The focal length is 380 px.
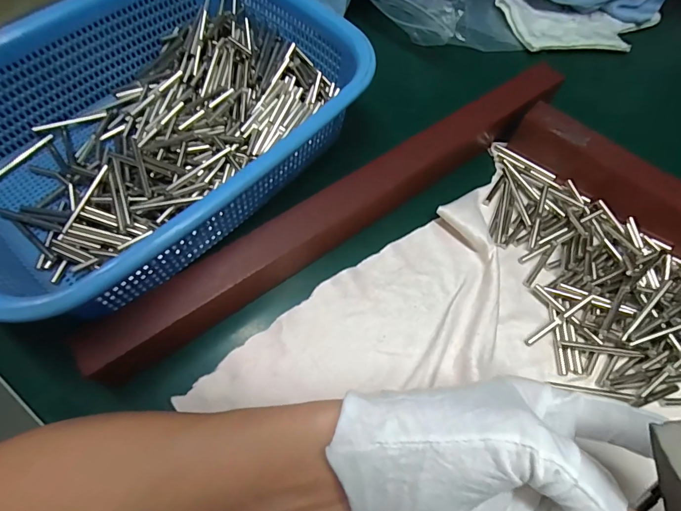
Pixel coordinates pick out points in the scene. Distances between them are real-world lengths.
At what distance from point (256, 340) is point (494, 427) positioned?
15.6cm

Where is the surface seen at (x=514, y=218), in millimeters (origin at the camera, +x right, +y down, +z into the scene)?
(135, -29, 297)

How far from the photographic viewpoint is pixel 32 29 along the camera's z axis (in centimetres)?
26.2

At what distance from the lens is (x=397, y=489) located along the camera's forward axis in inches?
5.73

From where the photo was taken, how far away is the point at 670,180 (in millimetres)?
270

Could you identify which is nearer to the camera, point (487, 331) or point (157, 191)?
point (487, 331)

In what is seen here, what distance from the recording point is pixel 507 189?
0.986ft

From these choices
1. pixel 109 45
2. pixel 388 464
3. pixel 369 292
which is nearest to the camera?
pixel 388 464

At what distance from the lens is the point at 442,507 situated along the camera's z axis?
0.143 meters

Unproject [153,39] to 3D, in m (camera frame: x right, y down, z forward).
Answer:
(-0.157, -0.182, 0.322)

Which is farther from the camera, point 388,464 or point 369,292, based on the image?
point 369,292

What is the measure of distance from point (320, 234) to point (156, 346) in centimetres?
11.7

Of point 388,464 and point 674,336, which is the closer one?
point 388,464

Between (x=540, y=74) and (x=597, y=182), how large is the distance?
99 millimetres

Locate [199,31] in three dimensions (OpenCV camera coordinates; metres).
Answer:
(-0.116, -0.184, 0.315)

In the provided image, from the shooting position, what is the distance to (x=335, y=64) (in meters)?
0.297

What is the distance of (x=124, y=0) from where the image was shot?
300 millimetres

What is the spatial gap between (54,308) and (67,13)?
238 mm

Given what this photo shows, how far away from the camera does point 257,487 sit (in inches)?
6.27

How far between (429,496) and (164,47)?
1.220 feet

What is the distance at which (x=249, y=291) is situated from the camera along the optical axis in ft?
0.804

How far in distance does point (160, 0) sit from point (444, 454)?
1.242 feet

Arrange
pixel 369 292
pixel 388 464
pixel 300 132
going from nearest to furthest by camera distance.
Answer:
pixel 388 464 → pixel 300 132 → pixel 369 292
